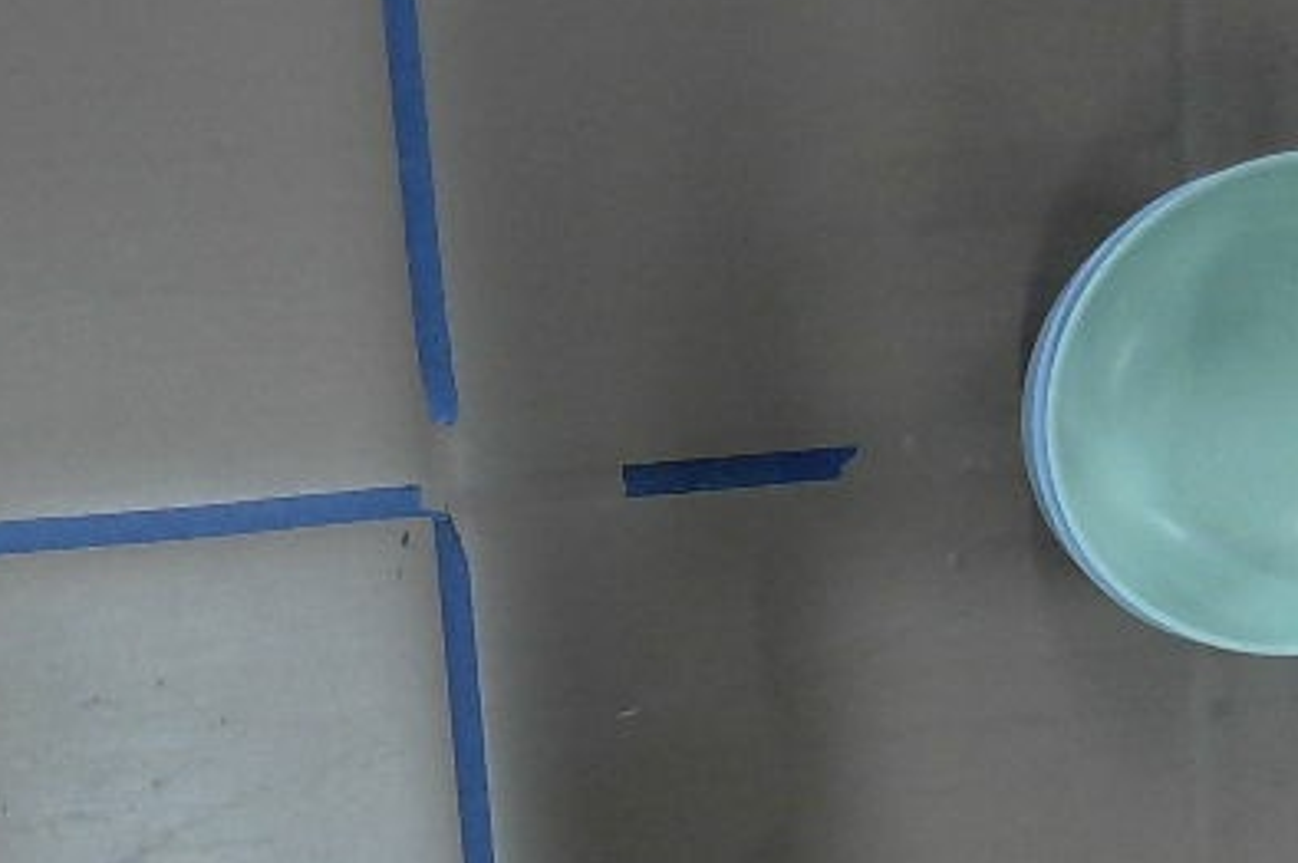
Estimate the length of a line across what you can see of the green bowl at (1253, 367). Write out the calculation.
Actual size ≈ 13.9 cm
Opposite edges: (1289, 153), (1289, 653)
Size in pixels = 653 - 153 = 500 px
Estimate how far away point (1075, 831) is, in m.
0.502
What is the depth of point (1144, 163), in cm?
47.3
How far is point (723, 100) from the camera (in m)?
0.465
